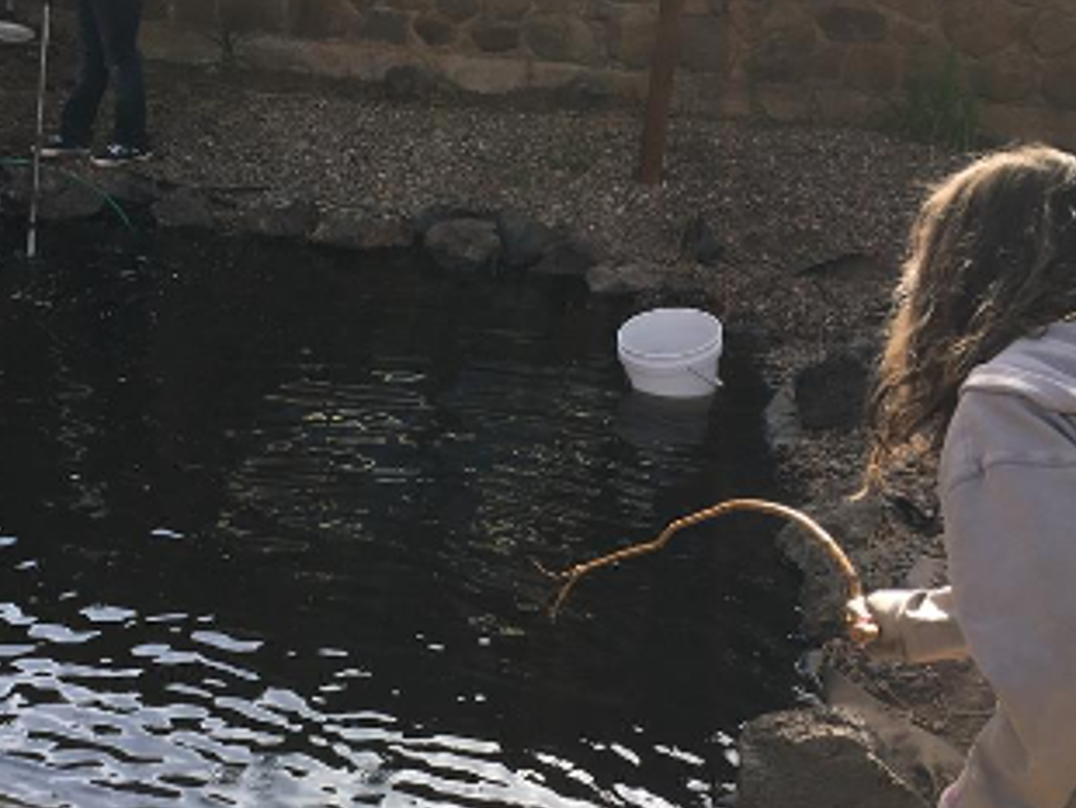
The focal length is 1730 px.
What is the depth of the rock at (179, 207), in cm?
993.0
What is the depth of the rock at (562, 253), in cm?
943.8
